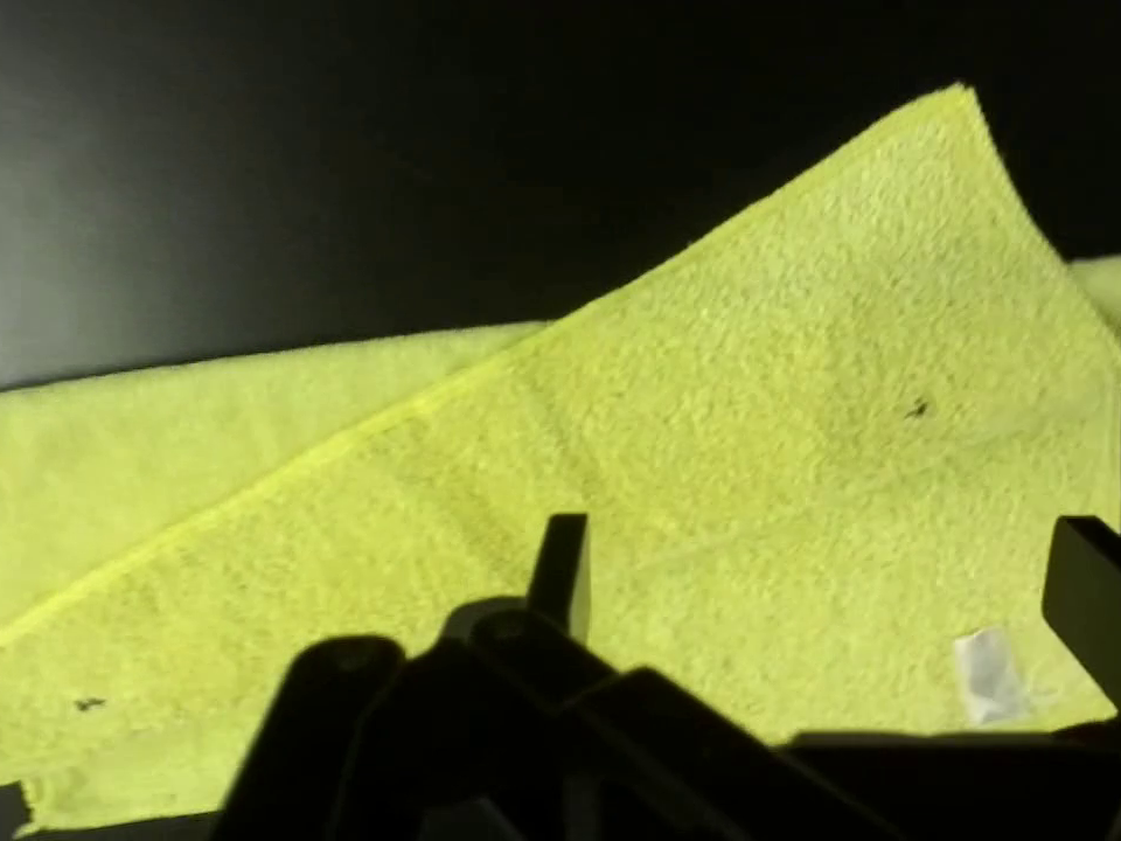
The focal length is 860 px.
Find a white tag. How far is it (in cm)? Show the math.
Position in the image: (988, 675)
Opposite edges: (959, 686), (1019, 670)
Size in the image = √((1019 - 959)² + (686 - 670)²) = 62 px
Real size ≈ 2.0 cm
Distance from the camera = focal length × real size / size in the image = 860 × 2.0 / 62 = 27.7 cm
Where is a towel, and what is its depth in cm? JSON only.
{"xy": [772, 397], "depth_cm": 25.6}
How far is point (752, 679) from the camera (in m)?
0.276
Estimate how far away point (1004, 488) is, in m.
0.268
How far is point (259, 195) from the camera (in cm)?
24.0
